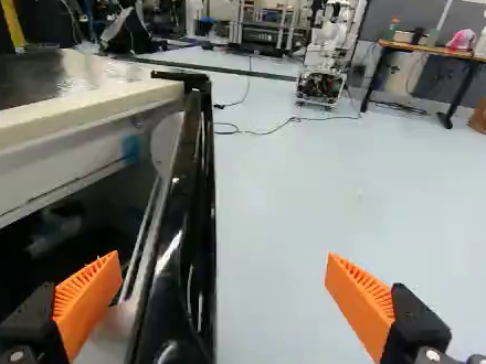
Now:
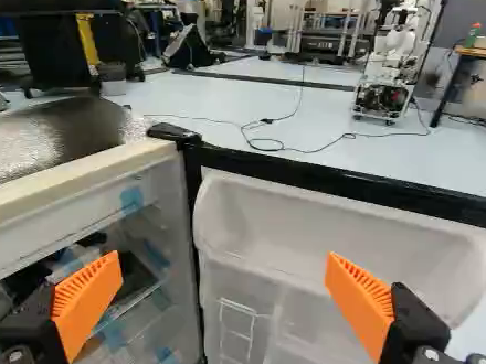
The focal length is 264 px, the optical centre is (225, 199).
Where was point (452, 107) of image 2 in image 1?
[376, 95]
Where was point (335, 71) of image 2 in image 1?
[274, 62]
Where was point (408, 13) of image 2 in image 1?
[340, 6]
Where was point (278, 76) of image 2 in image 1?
[223, 65]
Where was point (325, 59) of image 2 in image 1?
[265, 50]
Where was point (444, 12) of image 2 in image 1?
[369, 8]
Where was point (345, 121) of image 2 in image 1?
[289, 107]
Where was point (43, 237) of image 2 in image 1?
[53, 178]
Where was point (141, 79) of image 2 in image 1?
hidden
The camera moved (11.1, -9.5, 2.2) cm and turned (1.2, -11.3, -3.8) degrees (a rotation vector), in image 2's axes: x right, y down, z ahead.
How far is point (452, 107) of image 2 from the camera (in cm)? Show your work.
Same point in image 1: (376, 95)
Lens distortion: small
Without the rotation = (376, 95) rotated by (-1.2, 11.3, 3.8) degrees = (461, 100)
Shift in x = 461 - 452 = 9 px, too small to triangulate
Depth by eye ≈ 304.8 cm
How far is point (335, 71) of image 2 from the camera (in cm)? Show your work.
Same point in image 1: (274, 62)
Lens distortion: small
Without the rotation = (274, 62) rotated by (-1.2, 11.3, 3.8) degrees = (339, 66)
Shift in y = 66 - 71 = -5 px, too small to triangulate
Depth by eye ≈ 508.8 cm
